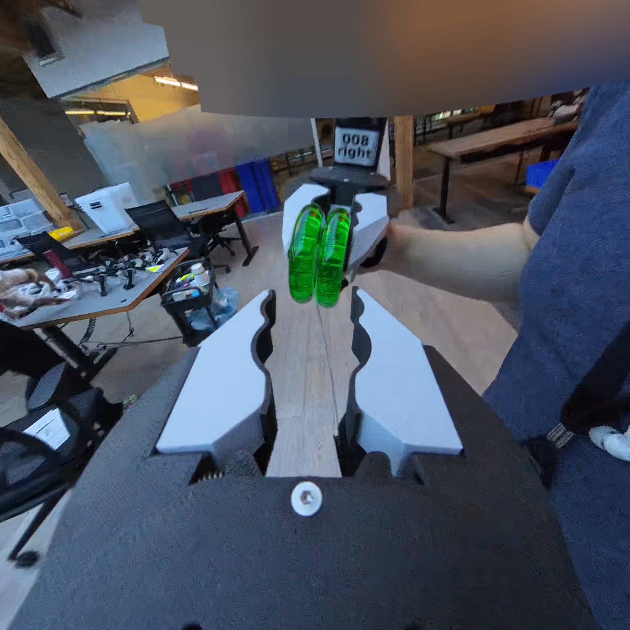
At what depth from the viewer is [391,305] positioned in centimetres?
210.7

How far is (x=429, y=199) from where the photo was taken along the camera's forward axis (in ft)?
12.55

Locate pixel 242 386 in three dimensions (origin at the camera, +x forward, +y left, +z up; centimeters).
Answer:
(7.8, 2.1, -2.1)

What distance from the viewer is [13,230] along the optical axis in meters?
3.42

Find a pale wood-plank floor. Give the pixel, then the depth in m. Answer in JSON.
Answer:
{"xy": [303, 402], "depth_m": 1.575}

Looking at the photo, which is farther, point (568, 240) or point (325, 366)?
point (325, 366)

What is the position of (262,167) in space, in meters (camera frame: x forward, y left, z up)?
(4.853, 0.955, 2.708)

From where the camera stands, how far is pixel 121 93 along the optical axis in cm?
404.5

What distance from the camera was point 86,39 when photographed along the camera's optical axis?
365.7 centimetres

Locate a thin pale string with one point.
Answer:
(327,354)

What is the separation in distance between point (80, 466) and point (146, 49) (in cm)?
525.8

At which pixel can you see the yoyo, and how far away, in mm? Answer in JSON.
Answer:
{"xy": [318, 259], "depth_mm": 145}

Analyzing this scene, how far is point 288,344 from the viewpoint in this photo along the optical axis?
79.64 inches

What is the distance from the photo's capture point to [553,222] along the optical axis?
0.20 metres

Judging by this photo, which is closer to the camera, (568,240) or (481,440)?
(481,440)

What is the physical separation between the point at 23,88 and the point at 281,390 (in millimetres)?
7189

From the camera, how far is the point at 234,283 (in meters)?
3.09

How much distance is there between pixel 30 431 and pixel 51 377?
38.7 cm

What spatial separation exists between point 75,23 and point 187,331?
5109mm

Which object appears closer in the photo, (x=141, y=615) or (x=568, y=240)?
(x=141, y=615)

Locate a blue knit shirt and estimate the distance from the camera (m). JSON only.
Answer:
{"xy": [579, 272], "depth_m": 0.163}
